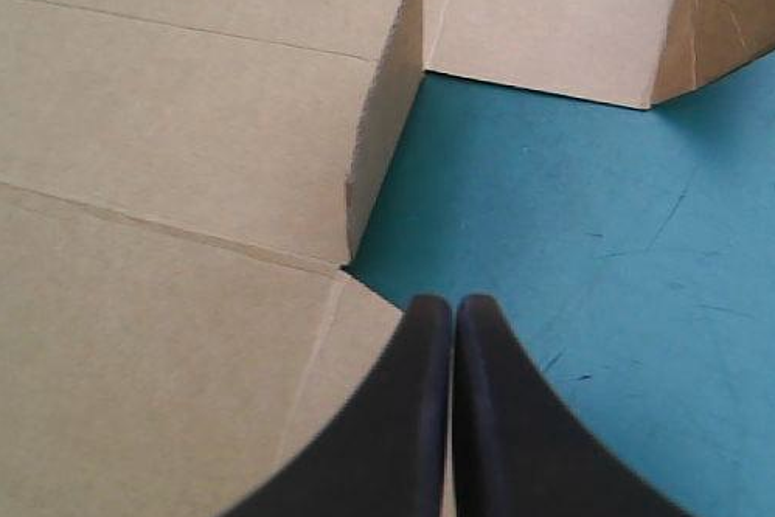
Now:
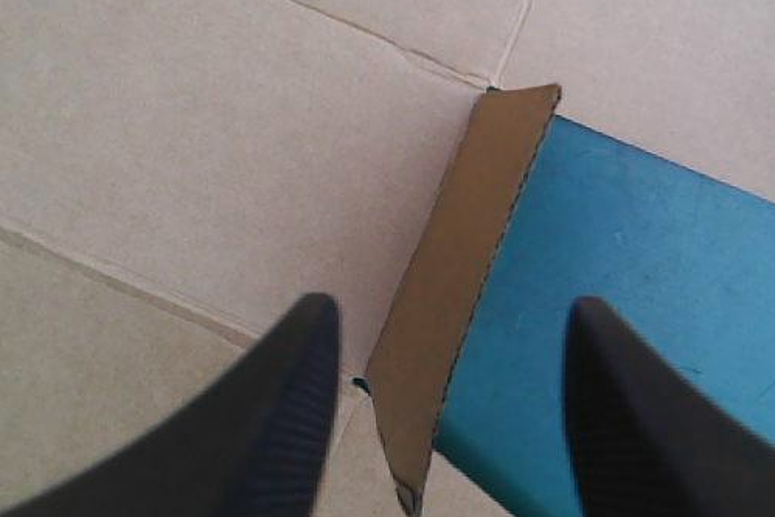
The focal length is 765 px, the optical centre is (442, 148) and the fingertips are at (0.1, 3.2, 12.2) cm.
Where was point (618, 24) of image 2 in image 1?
[501, 19]
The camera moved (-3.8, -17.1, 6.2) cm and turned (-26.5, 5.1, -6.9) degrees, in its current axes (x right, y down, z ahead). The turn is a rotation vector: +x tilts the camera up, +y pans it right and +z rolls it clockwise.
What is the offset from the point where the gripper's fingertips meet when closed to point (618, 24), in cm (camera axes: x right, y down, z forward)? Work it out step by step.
Match in image 1: (501, 19)
Lens distortion: small
Without the rotation = (501, 19) rotated by (26.5, -5.1, 6.9) degrees = (480, -400)
Disparity in y = -400 - 24 = -424 px
Pixels from centre = -400 - 148 = -548 px
Depth = (focal length * move down - pixels from centre * move ahead) / disparity = (765 * (-17.1) - (-548) * 6.2) / (-424) = (-13081.5 - (-3397.6)) / (-424) = -9683.9 / (-424) = 22.8 cm
Right of the camera = (x - centre x) * depth / focal length = (618 - 442) * 22.8 / 765 = 5.2 cm
Down from the camera = (y - centre y) * depth / focal length = (24 - 148) * 22.8 / 765 = -3.7 cm
Offset = (right, down, depth) - fingertips = (5.2, -3.7, 22.8) - (0.1, 3.2, 12.2) = (5.1, -6.9, 10.6) cm
Between the fingers? no
